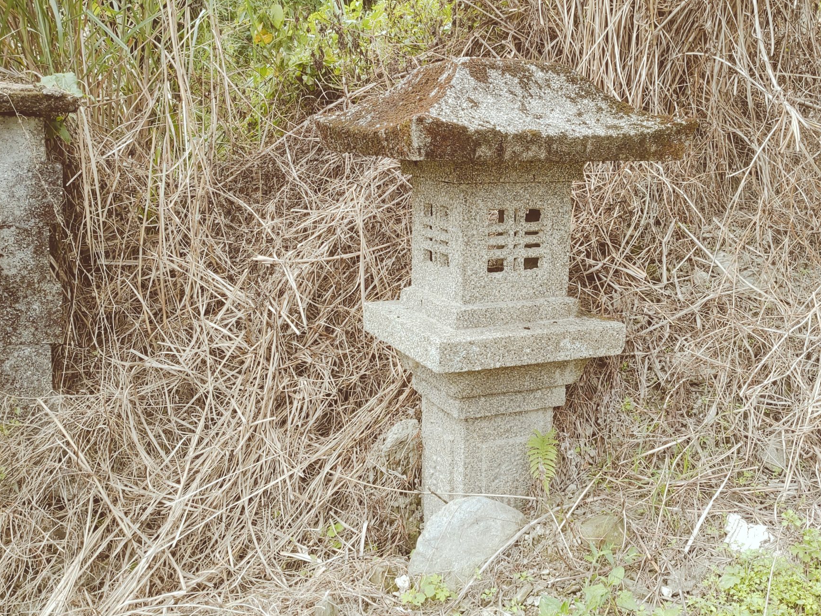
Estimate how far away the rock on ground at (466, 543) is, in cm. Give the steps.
Edge pixels: (491, 499), (414, 577)
Real span ≈ 31.8 cm
Apparent span = √((491 - 414)² + (577 - 499)²) = 110 px
Focal length ≈ 750 px
Depth = focal length × real span / apparent span = 750 × 31.8 / 110 = 216.8 cm
